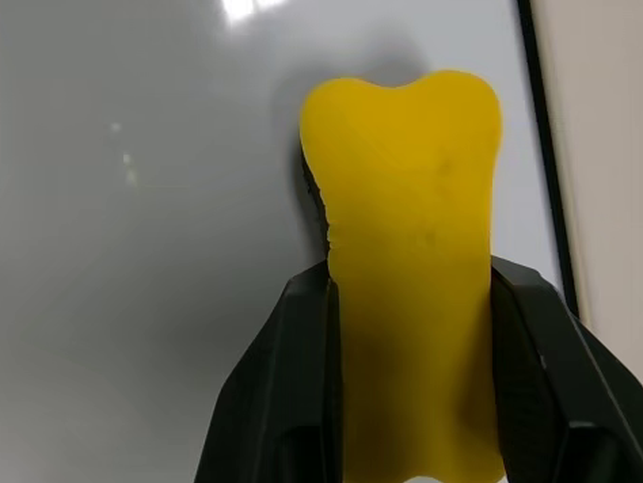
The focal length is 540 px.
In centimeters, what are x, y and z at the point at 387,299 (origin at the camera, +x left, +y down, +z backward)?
(-1.0, 0.9, -8.2)

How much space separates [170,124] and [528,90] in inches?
2.82

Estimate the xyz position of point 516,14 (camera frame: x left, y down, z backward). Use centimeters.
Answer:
(-3.9, -4.6, -10.4)

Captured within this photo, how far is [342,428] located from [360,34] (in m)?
0.070

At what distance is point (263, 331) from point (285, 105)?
4.5cm

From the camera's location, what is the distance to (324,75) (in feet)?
0.332

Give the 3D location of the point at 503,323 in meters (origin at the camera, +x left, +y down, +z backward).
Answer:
(-0.027, 0.012, -0.078)

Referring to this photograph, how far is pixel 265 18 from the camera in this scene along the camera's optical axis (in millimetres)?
97

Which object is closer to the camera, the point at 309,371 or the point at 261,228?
the point at 309,371

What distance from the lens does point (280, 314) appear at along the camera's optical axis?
78 mm

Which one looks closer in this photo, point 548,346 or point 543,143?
point 548,346

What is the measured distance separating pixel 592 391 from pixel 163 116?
8.0 centimetres

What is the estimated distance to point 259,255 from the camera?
0.103 meters

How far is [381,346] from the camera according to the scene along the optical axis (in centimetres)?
8.3

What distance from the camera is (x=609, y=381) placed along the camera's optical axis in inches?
2.51

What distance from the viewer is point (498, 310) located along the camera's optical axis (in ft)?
0.267

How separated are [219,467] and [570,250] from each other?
0.090m

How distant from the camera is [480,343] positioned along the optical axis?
0.083 metres

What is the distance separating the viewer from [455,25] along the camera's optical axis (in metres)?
0.103

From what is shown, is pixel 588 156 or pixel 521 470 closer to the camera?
pixel 521 470
